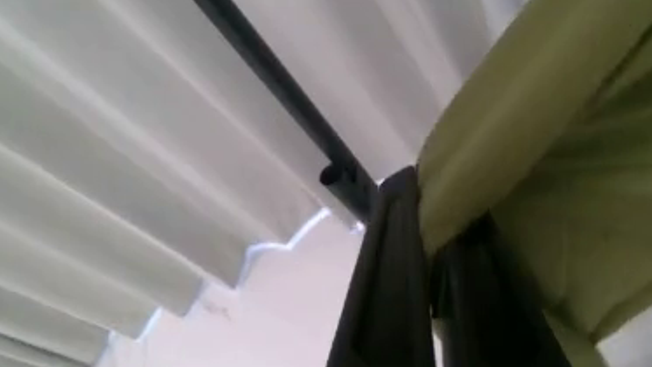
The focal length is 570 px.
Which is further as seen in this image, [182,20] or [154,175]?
[154,175]

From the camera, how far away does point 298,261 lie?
1522mm

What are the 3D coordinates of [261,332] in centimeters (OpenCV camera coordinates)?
(-15.9, 38.2, 144.4)

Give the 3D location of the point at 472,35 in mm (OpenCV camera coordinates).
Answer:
(309, -308, 1164)

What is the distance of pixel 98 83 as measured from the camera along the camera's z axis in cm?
109.5

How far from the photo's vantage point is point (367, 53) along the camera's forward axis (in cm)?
117.1

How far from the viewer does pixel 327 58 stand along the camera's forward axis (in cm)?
116.3

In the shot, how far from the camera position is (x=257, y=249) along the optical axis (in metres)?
1.61

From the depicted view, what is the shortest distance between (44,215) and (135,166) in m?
0.22

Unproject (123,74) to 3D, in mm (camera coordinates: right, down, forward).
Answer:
(-374, -203, 1094)

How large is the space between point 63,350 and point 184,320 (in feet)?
1.08

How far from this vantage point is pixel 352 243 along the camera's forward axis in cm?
144.2

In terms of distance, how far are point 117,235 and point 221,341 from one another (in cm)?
38.2

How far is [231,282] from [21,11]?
2.787 feet

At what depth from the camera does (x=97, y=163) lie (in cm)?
122.6

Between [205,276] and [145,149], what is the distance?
0.46 m

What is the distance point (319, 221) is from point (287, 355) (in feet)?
1.21

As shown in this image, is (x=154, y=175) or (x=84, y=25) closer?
(x=84, y=25)

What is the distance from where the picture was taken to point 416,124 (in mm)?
1340

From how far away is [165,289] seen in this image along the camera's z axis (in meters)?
1.55

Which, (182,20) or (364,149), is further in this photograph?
(364,149)
